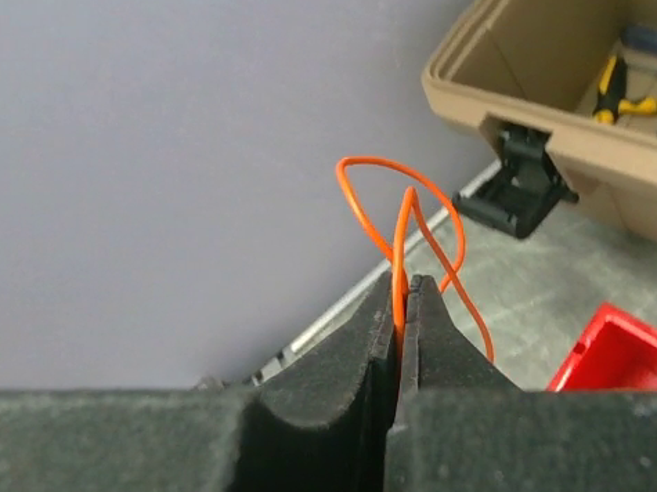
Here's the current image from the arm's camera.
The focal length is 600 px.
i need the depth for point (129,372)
~23.4 in.
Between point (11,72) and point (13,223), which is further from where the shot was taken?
Point (13,223).
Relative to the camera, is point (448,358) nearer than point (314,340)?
Yes.
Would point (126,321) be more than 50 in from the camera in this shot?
No.
